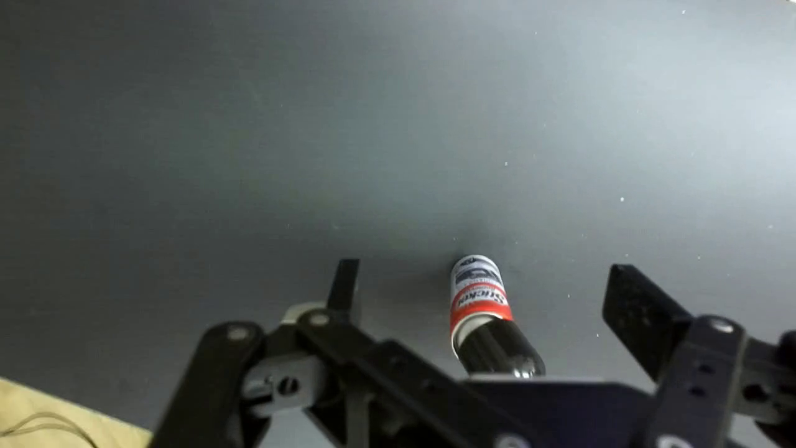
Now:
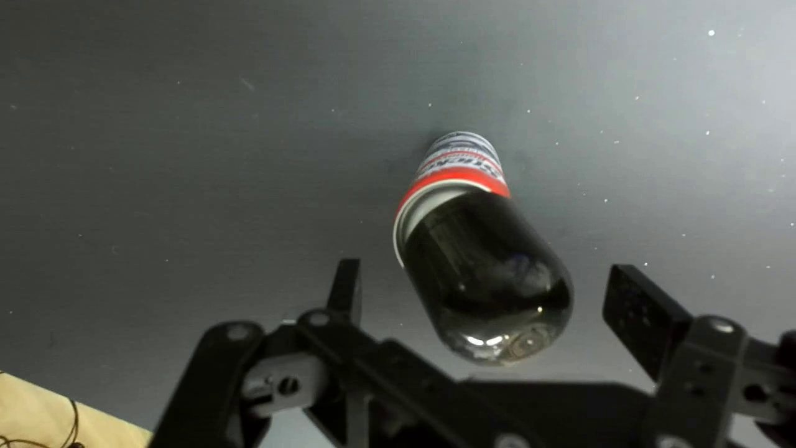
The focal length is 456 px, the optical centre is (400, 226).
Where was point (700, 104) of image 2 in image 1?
[621, 238]
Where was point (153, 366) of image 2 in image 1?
hidden
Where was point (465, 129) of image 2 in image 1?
[478, 253]
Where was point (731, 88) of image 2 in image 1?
[638, 229]
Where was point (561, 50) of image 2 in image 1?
[535, 208]
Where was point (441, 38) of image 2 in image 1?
[461, 201]
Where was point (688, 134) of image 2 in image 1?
[616, 256]
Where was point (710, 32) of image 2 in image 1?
[622, 198]
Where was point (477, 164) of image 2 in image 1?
[492, 296]
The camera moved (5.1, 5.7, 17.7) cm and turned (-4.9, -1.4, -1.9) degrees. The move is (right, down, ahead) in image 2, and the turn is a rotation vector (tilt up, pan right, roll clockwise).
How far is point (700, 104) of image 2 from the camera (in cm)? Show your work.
Match in image 1: (621, 238)
Lens distortion: small
With the camera's turn undone = (621, 238) rotated by (4.9, 1.4, 1.9) degrees = (635, 206)
Disparity in y = 206 − 104 = 102 px
Pixels from centre = 206 − 226 = -20 px
Depth = (focal length × move down − pixels from centre × move ahead) / disparity = (456 × 5.7 − (-20) × 17.7) / 102 = (2599.2 − (-354)) / 102 = 2953.2 / 102 = 29.0 cm
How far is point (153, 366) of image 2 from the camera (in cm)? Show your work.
Match in image 1: hidden, so can't triangulate
Depth ≈ 42.4 cm
